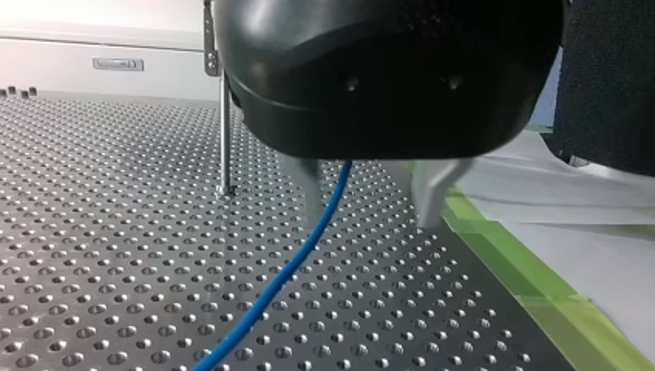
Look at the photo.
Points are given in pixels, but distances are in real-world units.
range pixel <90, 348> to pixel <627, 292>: 342 mm
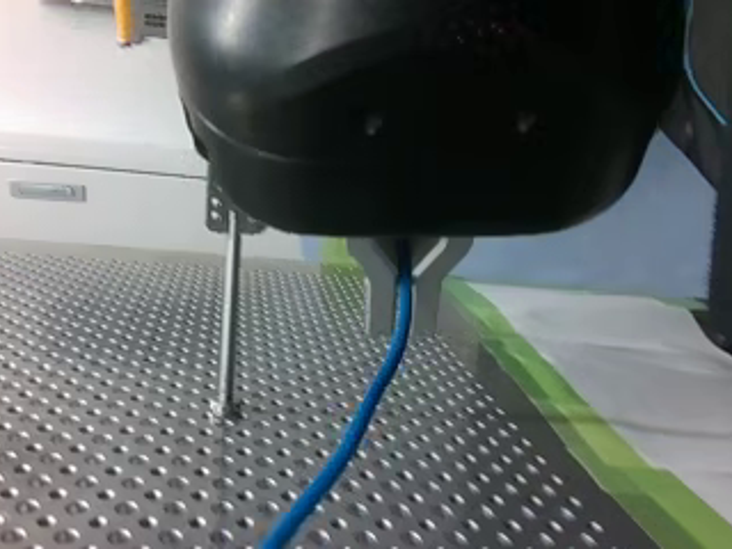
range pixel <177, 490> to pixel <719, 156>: 1050 mm
